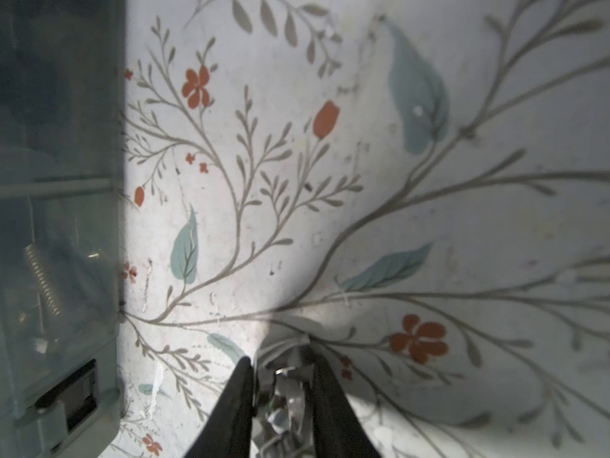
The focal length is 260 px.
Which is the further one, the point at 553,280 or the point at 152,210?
the point at 152,210

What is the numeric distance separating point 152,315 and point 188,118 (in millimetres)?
89

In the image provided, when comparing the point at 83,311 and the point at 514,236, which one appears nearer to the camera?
the point at 514,236

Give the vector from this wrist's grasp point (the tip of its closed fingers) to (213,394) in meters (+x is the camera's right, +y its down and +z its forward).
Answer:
(-0.034, 0.024, 0.024)

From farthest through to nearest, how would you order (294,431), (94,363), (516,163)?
(94,363), (294,431), (516,163)

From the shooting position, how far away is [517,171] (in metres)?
0.066

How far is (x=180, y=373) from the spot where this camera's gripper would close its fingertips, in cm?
6.2

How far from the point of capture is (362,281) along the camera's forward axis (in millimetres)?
84

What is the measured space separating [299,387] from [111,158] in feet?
0.361

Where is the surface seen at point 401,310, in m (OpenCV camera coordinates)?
(0.029, 0.024, 0.083)

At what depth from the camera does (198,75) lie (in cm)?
8.5

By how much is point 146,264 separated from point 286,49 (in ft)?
0.334

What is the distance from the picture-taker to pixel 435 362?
8.3 cm

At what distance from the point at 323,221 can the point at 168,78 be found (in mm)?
74

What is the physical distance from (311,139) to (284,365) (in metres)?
0.071

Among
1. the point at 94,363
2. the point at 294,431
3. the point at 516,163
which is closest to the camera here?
the point at 516,163

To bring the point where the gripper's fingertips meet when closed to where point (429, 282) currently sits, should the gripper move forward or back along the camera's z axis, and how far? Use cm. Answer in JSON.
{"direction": "back", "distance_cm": 1.7}

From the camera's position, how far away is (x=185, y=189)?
0.097 meters

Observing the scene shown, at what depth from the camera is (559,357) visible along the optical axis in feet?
0.239

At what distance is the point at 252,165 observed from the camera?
0.283 feet

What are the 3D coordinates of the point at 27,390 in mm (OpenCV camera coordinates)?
(-103, 56, 87)

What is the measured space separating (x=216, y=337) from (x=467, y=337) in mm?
92

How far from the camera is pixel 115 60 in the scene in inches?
3.53

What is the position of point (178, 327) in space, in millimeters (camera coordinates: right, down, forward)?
(-59, 43, 116)

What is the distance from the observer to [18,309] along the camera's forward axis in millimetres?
78

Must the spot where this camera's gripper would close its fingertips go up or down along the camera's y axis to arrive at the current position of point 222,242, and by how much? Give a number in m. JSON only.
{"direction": "up", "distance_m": 0.044}
